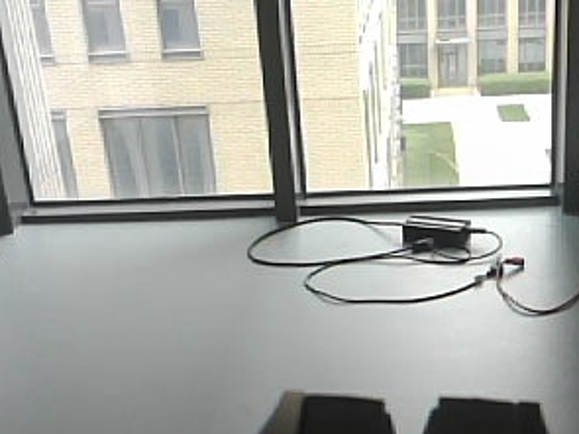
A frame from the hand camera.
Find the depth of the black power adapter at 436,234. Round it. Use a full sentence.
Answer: The black power adapter at 436,234 sits 2.6 m from the camera.
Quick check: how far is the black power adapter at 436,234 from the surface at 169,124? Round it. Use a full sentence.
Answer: The distance separating the black power adapter at 436,234 and the surface at 169,124 is roughly 1.0 m.
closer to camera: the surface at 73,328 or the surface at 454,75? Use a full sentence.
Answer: The nearer to the camera, of the surface at 73,328 and the surface at 454,75, is the surface at 73,328.
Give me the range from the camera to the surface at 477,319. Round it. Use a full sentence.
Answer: Measured from the camera, the surface at 477,319 is 2.2 m away.
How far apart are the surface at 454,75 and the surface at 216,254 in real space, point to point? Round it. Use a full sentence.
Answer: The segment joining the surface at 454,75 and the surface at 216,254 has a length of 0.9 m.
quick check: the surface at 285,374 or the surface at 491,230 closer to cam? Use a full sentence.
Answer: Comparing the surface at 285,374 with the surface at 491,230, the nearer to the camera is the surface at 285,374.
